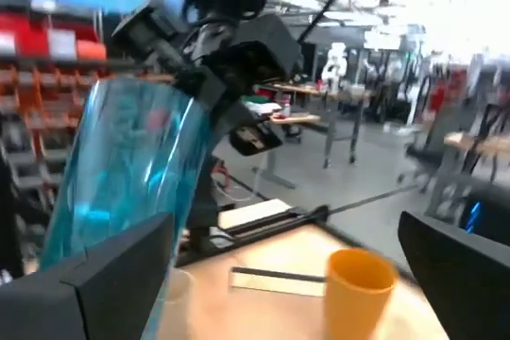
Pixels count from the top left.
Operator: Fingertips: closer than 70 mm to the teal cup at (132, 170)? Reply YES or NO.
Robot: NO
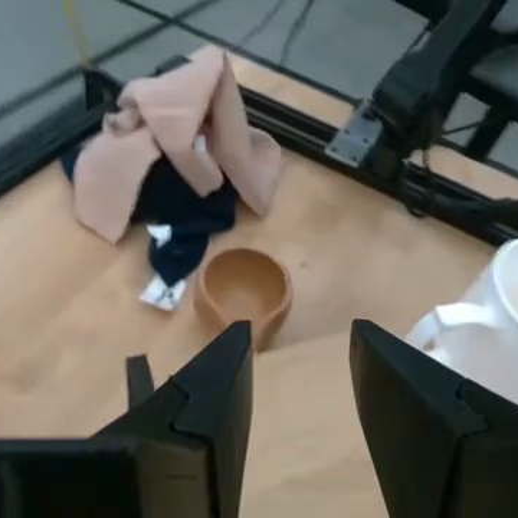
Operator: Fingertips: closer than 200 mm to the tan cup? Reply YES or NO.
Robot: NO
